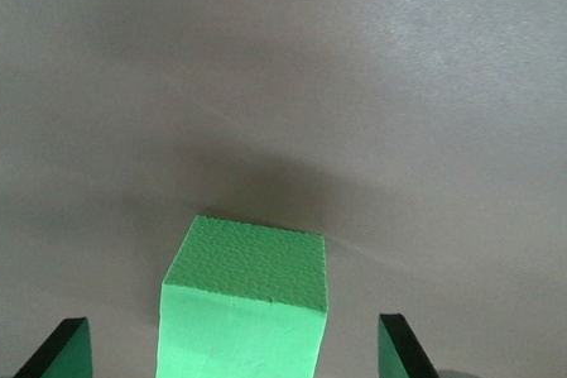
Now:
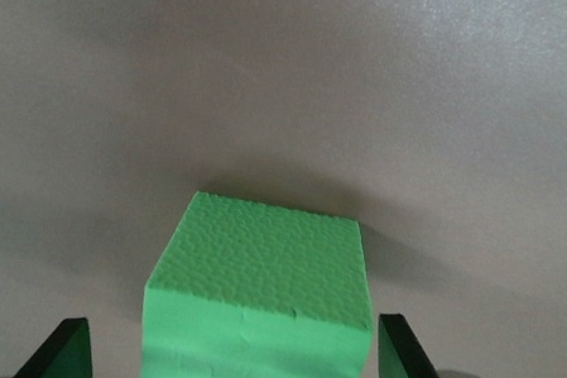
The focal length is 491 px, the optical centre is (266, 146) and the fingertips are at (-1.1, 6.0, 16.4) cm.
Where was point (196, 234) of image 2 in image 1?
[197, 247]
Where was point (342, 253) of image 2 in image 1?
[309, 259]
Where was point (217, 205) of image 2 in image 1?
[213, 225]
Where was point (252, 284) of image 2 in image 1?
[240, 281]
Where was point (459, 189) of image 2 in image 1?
[416, 196]
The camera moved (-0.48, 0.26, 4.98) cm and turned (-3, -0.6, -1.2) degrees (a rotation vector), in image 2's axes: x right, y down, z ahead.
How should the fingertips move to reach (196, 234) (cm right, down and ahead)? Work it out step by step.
In image 1: (197, 247)
Lens distortion: small
Without the rotation = (197, 247) rotated by (3, 0.6, 1.2) degrees = (201, 219)
Shift in y = 219 - 234 = -15 px
Pixels from centre = 219 - 146 = 73 px
Depth = (focal length * move down - pixels from centre * move ahead) / shift = (491 * 0.26 - 73 * 4.98) / (-15) = (127.66 - 363.54) / (-15) = -235.88 / (-15) = 15.7 cm
Right of the camera = (x - centre x) * depth / focal length = (196 - 266) * 15.7 / 491 = -2.2 cm
Down from the camera = (y - centre y) * depth / focal length = (234 - 146) * 15.7 / 491 = 2.8 cm
From the fingertips = (right, down, depth) - fingertips = (-2.2, 2.8, 15.7) - (-1.1, 6.0, 16.4) = (-1.1, -3.2, -0.7) cm
If I closed now, would that point be between the fingertips? no
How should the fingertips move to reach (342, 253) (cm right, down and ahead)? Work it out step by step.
In image 1: (309, 259)
Lens distortion: small
Without the rotation = (309, 259) rotated by (3, 0.6, 1.2) degrees = (312, 233)
Shift in x = 312 - 342 = -30 px
Pixels from centre = 312 - 266 = 46 px
Depth = (focal length * move right - pixels from centre * move ahead) / shift = (491 * (-0.48) - 46 * 4.98) / (-30) = (-235.68 - 229.08) / (-30) = -464.76 / (-30) = 15.5 cm
Right of the camera = (x - centre x) * depth / focal length = (342 - 266) * 15.5 / 491 = 2.4 cm
Down from the camera = (y - centre y) * depth / focal length = (253 - 146) * 15.5 / 491 = 3.4 cm
From the fingertips = (right, down, depth) - fingertips = (2.4, 3.4, 15.5) - (-1.1, 6.0, 16.4) = (3.5, -2.6, -0.9) cm
If I closed now, would that point be between the fingertips? no
